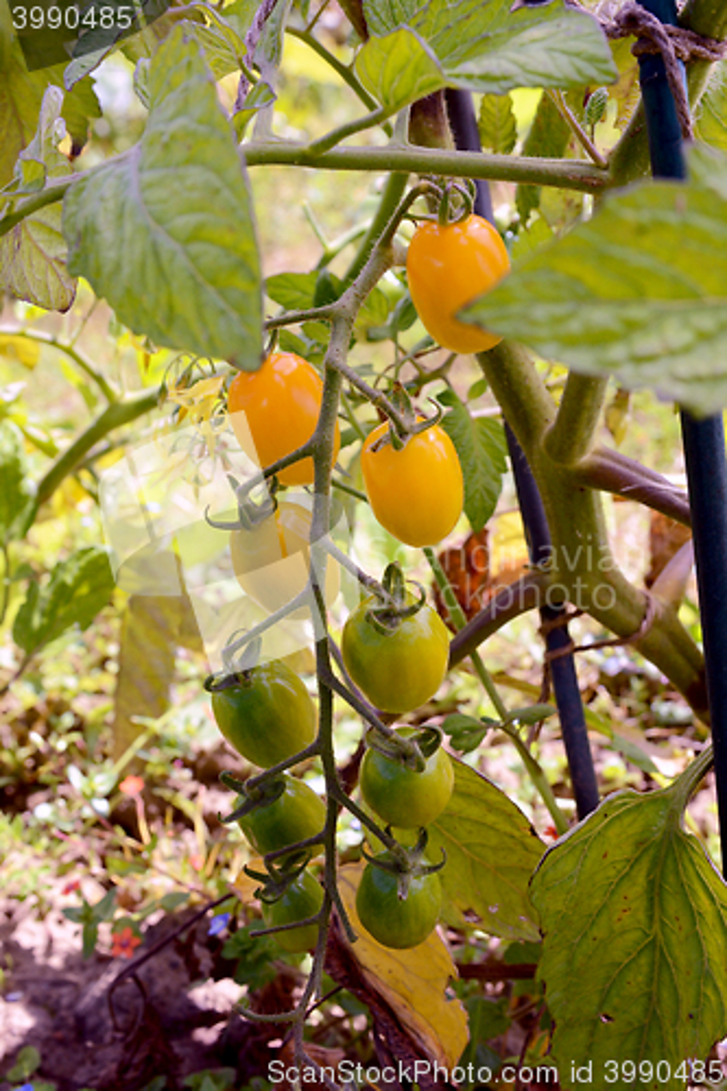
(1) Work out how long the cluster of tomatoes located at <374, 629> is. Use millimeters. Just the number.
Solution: 184
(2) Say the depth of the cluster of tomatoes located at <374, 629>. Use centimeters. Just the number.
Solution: 27.0
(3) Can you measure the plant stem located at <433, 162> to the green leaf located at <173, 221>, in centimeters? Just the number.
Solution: 7.3
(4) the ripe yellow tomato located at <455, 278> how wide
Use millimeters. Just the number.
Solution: 23
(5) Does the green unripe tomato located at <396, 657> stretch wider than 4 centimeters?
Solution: No.
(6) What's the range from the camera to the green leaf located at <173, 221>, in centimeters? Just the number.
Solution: 21.6
